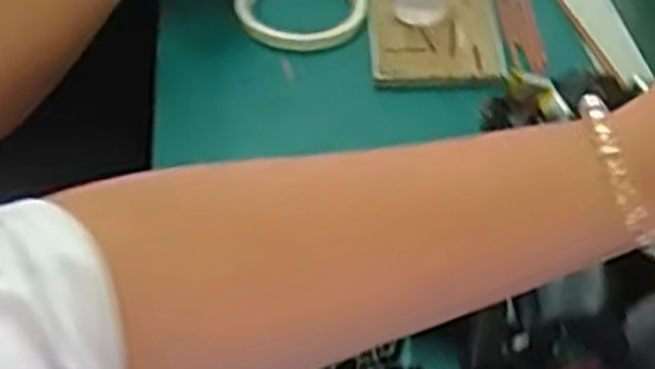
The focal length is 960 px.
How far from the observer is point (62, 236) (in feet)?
1.031

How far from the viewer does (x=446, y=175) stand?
336 millimetres

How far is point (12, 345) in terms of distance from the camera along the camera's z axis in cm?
28.8

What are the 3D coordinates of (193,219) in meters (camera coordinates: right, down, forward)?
(-0.045, 0.011, 0.343)

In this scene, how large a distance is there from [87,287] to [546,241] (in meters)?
0.149

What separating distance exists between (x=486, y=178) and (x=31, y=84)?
40.4cm

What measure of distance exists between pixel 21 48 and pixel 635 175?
45.0 cm

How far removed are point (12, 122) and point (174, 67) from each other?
4.20 inches

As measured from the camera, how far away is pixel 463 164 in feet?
1.098

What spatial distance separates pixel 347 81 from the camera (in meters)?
0.682

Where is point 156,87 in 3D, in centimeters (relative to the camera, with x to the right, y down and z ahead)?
(-11.5, -6.7, 67.1)

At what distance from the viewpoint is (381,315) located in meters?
0.348

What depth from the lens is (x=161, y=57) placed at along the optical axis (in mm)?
668

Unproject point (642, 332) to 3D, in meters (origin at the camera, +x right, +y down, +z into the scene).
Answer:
(0.142, 0.067, 0.426)

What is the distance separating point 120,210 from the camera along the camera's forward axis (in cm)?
34.2

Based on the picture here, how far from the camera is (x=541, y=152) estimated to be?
32.4 centimetres
